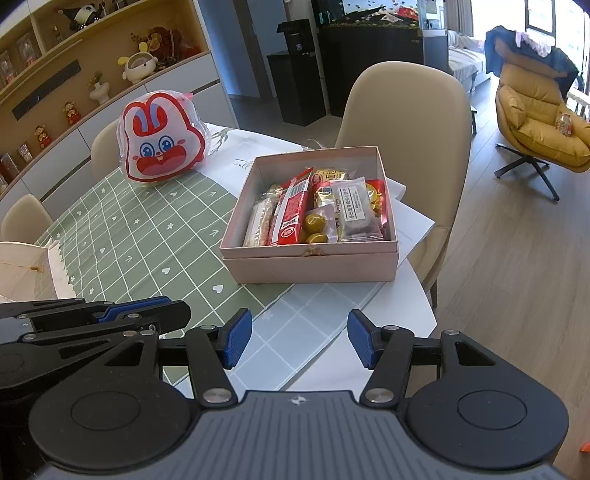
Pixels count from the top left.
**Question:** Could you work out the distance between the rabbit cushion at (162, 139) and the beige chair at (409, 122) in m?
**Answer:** ~0.595 m.

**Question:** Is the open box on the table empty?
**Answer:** No, it contains several packaged items.

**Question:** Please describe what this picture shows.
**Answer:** A black gripper with blue tips faces a dining table holding an open pink box of packaged snacks and a red-and-white rabbit-face bag, with chairs and shelves in the background.

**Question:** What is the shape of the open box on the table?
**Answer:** Rectangular

